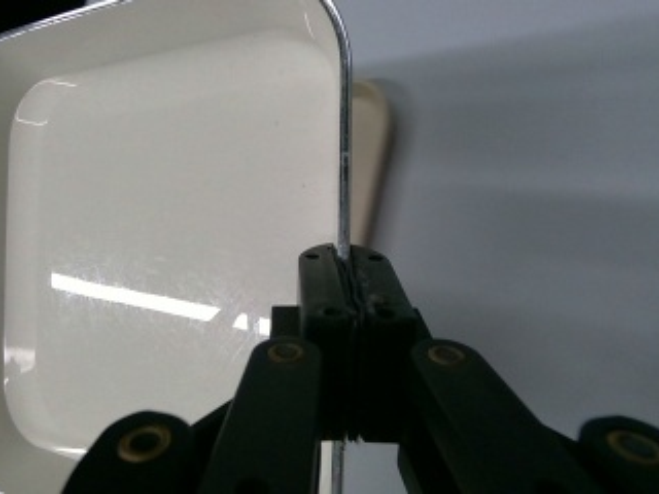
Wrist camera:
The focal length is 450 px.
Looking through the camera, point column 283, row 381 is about 6.3 cm away.
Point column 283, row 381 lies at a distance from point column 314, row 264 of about 3.9 cm.
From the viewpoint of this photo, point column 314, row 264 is 9.8 cm away.
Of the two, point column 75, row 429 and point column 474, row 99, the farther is point column 474, row 99.
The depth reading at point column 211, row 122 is 17.9 cm.
